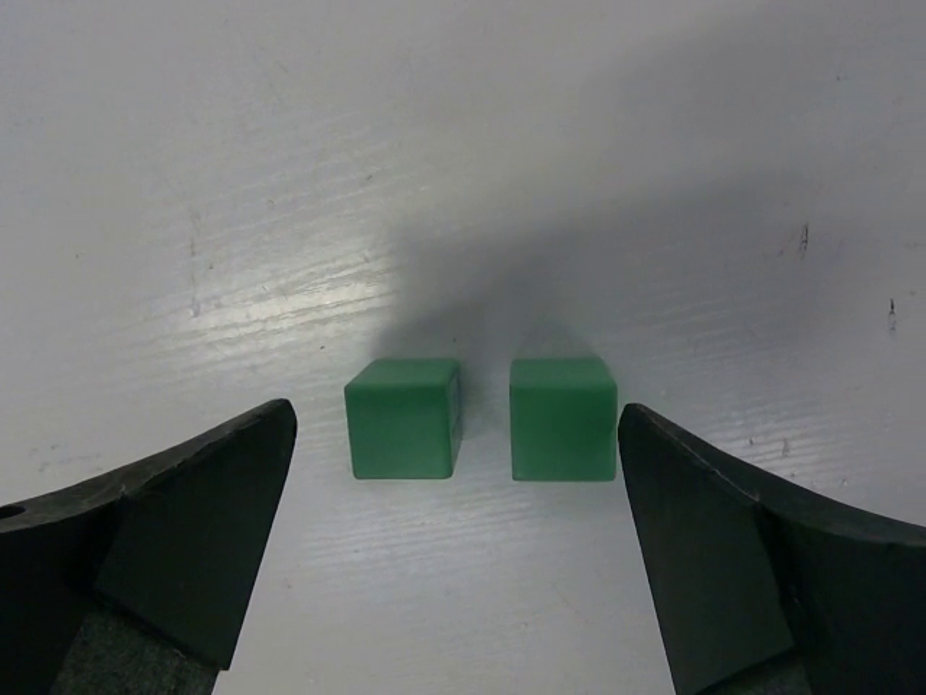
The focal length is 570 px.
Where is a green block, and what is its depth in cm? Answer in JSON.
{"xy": [565, 398], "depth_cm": 15.8}
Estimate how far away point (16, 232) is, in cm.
18.8
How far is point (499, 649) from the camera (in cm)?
20.8
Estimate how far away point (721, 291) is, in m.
0.17
